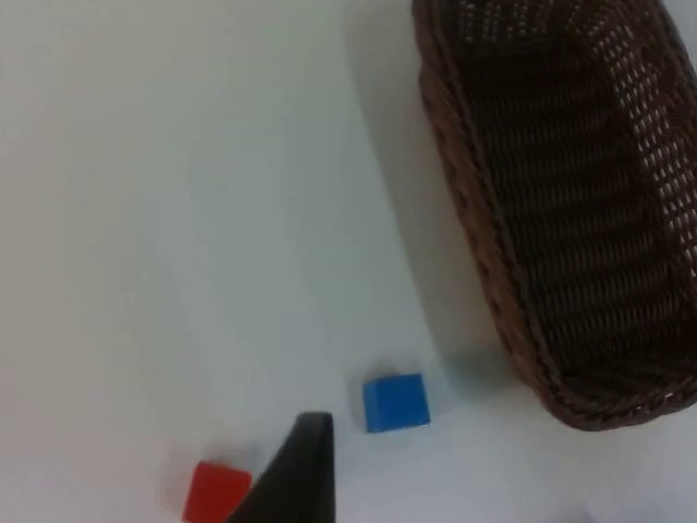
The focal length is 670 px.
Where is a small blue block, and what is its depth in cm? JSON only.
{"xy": [395, 402], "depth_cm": 36.7}
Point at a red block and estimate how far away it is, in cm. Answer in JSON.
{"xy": [219, 487], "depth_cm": 33.1}
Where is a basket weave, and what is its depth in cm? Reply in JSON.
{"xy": [560, 102], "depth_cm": 48.0}
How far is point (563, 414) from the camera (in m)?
0.349
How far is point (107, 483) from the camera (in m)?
0.348
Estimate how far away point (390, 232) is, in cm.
43.0
